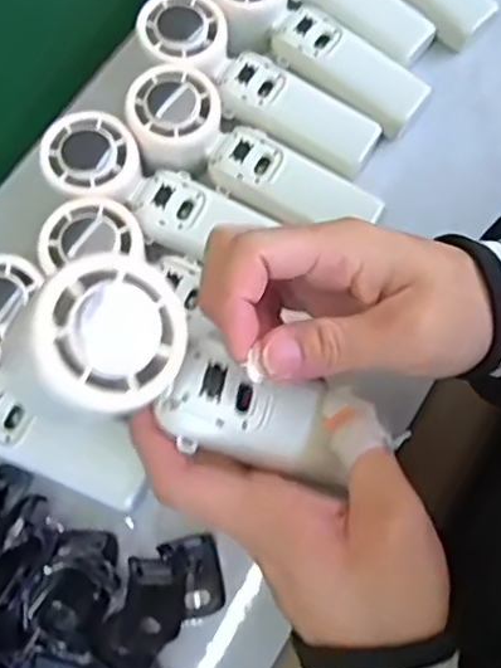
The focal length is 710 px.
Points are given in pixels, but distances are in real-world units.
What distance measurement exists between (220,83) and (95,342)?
0.250 meters

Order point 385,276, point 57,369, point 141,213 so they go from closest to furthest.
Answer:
point 57,369 → point 385,276 → point 141,213

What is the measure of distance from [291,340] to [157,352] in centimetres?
5.0

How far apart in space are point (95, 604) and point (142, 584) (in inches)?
0.98

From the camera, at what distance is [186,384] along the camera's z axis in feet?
0.924

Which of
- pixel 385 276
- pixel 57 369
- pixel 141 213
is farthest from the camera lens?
pixel 141 213

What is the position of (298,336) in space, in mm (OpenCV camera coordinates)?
(18, 1, 271)

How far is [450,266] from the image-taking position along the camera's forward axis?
27.4 centimetres

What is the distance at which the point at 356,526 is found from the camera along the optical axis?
0.265 meters

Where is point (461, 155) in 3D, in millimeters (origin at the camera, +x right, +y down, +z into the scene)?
(134, -114, 440)

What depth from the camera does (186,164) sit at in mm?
430

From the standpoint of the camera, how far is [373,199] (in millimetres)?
427

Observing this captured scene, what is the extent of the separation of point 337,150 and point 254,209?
0.065 m

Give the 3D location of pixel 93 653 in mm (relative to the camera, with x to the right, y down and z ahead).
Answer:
(-75, 152, 364)

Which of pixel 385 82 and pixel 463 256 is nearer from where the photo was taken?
pixel 463 256

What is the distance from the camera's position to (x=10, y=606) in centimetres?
36.1

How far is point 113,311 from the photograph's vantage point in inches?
10.07

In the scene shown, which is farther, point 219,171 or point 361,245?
point 219,171

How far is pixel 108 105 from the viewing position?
0.477 meters

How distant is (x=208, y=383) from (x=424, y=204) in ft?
0.700

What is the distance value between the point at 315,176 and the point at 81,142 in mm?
139

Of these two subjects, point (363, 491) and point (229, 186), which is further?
point (229, 186)

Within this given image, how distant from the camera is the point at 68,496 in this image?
15.45 inches
